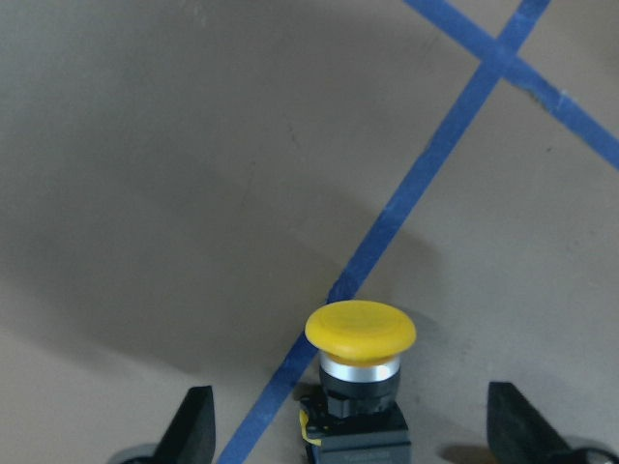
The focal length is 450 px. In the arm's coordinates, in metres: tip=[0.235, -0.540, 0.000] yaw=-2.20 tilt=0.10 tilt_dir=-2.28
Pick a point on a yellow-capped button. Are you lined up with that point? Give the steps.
Yellow-capped button: pixel (358, 331)
Spot straight below the gripper: (346, 394)
Error right in the picture ≈ 0.003 m
Error up in the picture ≈ 0.025 m
Picture right, in the arm's axes = (cos(yaw), sin(yaw)) = (cos(-2.20), sin(-2.20)) = (-0.589, -0.808)
Picture up, in the arm's axes = (-sin(yaw), cos(yaw)) = (0.808, -0.589)
Move = error right × picture right + error up × picture up = 0.003 × (-0.589, -0.808) + 0.025 × (0.808, -0.589) = (0.018, -0.017) m
Goal = tip + move = (0.235, -0.540) + (0.018, -0.017) = (0.253, -0.557) m
Distance to move = √(0.018² + (-0.017)²) = 0.025 m
Lined up (within 0.02 m)? 0.025 ≥ 0.02, so no
